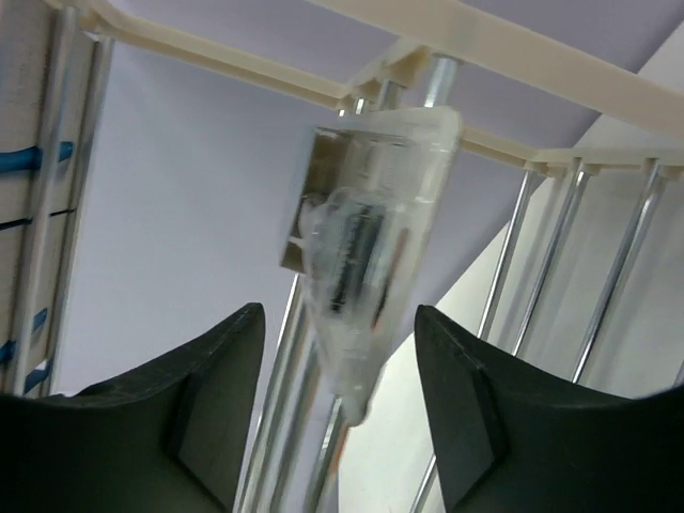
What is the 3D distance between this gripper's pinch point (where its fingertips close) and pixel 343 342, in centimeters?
1.7

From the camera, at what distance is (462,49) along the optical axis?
132 mm

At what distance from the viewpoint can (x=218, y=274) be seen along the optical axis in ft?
1.560

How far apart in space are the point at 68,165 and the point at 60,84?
2.08 inches

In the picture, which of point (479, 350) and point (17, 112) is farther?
point (17, 112)

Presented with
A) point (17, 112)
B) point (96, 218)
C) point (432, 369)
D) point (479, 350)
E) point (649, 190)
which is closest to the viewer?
point (479, 350)

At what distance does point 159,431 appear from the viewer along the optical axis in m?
0.069

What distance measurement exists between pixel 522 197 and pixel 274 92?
22.9 centimetres

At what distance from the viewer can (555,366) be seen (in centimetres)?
30.6

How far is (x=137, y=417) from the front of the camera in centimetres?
6.2

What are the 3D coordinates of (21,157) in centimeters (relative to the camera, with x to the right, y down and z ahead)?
(-16.1, -4.9, 21.1)

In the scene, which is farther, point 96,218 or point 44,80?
point 96,218

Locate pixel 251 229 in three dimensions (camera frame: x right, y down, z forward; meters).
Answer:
(-0.090, -0.026, 0.429)

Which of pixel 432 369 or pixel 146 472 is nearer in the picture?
pixel 146 472

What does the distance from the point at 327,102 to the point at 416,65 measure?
133mm

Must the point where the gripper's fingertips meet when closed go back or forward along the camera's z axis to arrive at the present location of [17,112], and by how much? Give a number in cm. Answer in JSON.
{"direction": "forward", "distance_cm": 4.8}

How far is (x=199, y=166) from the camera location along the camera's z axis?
0.380 metres

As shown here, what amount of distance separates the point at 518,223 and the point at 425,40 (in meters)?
0.274

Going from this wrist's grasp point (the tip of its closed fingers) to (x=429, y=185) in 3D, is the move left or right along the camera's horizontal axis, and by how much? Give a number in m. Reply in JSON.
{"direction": "right", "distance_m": 0.031}

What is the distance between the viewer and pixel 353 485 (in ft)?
2.014

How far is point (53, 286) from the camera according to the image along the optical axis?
28.0cm

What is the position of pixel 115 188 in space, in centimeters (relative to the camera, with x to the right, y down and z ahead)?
(-20.7, -6.1, 38.5)

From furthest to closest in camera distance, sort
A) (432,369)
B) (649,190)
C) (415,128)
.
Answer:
(649,190)
(415,128)
(432,369)

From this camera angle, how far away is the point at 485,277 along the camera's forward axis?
41.4cm

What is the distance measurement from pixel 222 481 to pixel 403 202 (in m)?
0.097

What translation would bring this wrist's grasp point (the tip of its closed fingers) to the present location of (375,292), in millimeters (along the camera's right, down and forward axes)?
(15, -6, -2)

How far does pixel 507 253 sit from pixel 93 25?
347 millimetres
